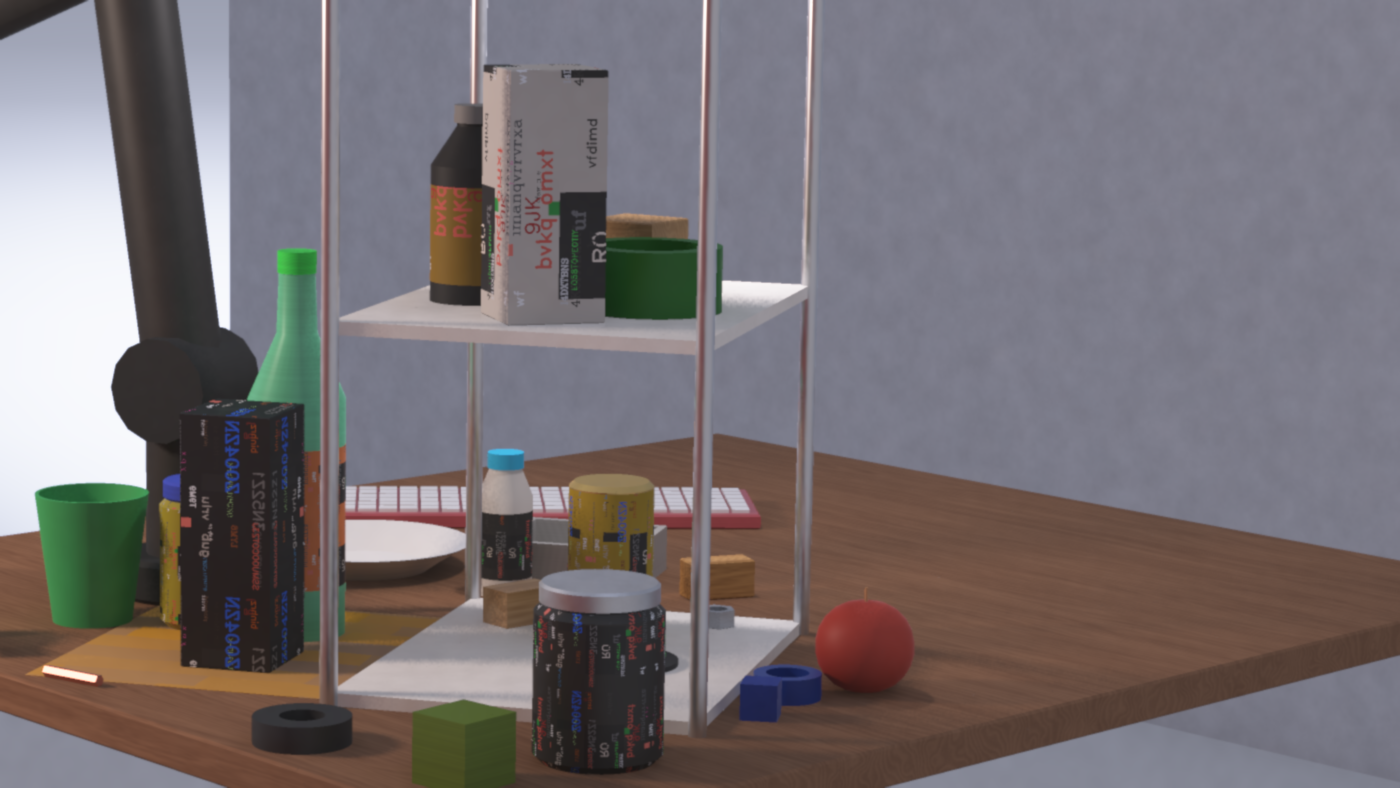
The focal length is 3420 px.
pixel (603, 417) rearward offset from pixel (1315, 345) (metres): 1.28
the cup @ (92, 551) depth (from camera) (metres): 2.67
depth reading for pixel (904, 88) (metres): 6.54
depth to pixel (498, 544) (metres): 2.82
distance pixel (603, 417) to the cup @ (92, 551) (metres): 4.56
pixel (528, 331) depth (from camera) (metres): 2.38
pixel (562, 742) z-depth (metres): 2.28
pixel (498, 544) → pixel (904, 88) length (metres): 3.83
